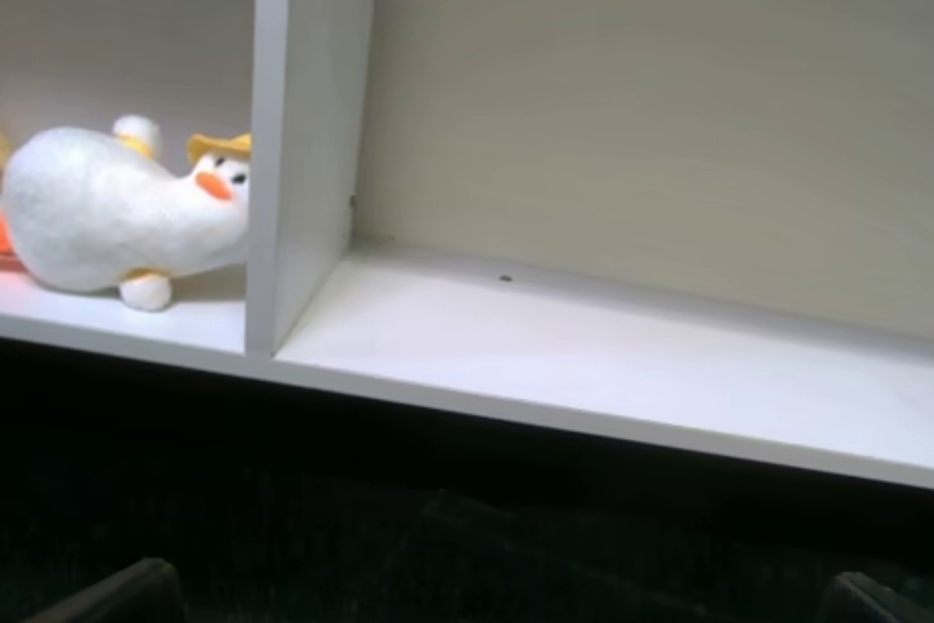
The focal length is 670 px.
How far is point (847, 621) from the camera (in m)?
0.090
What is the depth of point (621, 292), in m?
0.475
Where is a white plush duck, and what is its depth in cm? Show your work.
Position in the image: (108, 224)
Edges: (53, 286), (78, 130)
Span in pixels = sqrt((78 - 53)^2 + (286 - 130)^2) = 158 px
Physical span ≈ 7.4 cm
Distance from the camera = focal length * physical span / span in pixels = 670 * 7.4 / 158 = 31.4 cm
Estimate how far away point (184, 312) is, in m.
0.320
